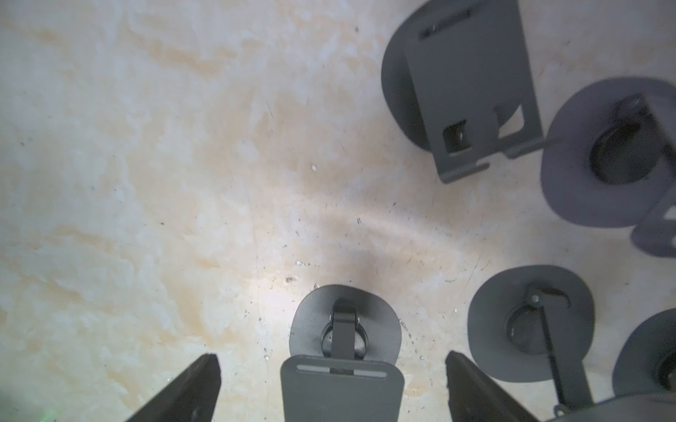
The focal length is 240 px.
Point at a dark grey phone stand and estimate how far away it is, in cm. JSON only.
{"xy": [341, 377], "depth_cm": 11.0}
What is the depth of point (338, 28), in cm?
14.5
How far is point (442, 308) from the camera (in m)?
0.17
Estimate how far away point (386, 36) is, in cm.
14.4
